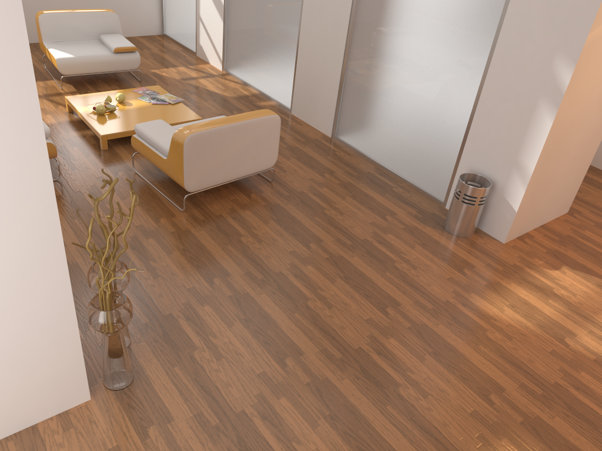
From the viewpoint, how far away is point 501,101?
3829 mm

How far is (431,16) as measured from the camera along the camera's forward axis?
413 centimetres

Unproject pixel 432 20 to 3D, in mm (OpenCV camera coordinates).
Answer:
(1043, -1626, 4137)

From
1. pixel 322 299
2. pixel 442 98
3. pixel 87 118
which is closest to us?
pixel 322 299

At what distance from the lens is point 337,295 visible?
3.39m

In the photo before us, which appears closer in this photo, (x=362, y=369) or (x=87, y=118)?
(x=362, y=369)

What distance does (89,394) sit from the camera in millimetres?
2527

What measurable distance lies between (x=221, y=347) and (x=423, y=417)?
114cm

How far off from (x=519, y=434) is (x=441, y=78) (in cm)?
274

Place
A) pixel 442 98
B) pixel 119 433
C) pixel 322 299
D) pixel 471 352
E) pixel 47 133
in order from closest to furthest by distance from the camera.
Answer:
pixel 119 433 → pixel 471 352 → pixel 322 299 → pixel 47 133 → pixel 442 98

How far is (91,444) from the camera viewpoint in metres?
2.35

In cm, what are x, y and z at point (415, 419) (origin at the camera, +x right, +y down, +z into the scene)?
(59, 99, 266)

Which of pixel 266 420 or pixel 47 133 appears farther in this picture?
pixel 47 133

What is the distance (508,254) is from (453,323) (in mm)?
1038

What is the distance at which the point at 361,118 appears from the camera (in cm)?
506

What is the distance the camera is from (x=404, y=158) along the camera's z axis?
4764mm

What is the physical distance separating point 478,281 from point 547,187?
105 centimetres

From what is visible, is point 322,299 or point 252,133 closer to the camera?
point 322,299

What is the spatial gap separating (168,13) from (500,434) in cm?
721

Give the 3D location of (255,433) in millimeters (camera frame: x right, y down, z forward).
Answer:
(-218, 996, 2492)

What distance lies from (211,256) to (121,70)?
393 cm

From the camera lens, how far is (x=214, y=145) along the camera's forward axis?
385cm

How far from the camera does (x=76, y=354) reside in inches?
92.4
